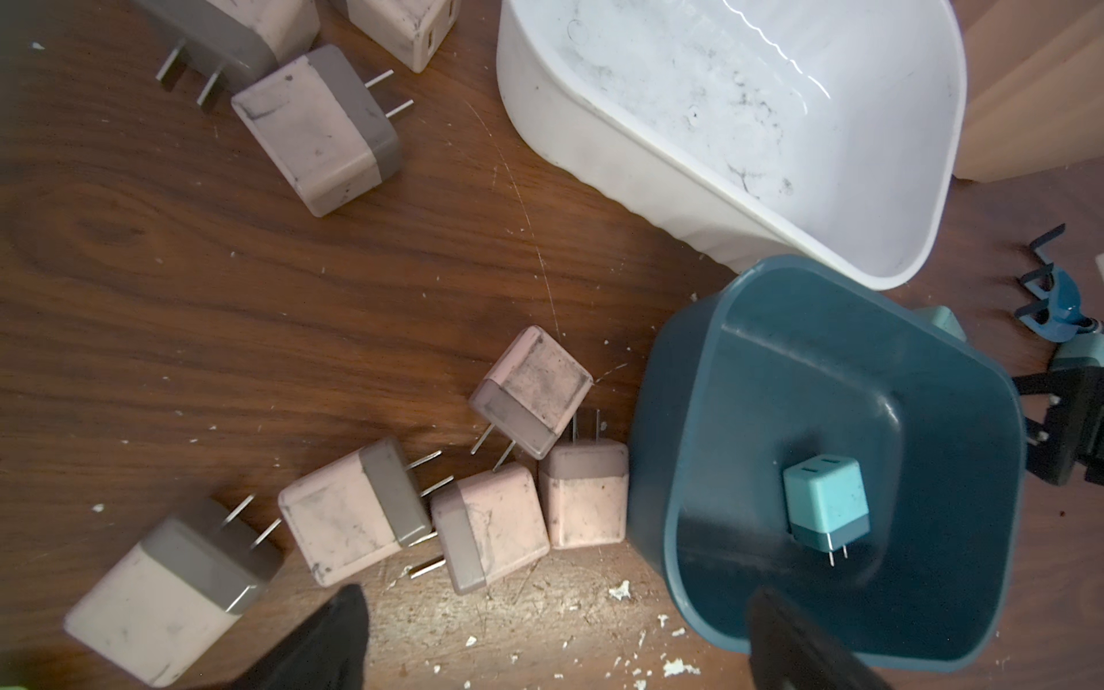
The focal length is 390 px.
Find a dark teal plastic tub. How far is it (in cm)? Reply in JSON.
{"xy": [795, 367], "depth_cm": 25.4}
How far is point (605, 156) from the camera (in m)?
0.170
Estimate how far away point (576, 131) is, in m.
0.161
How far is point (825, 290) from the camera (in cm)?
18.3
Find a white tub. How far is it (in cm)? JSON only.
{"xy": [765, 123], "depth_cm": 24.6}
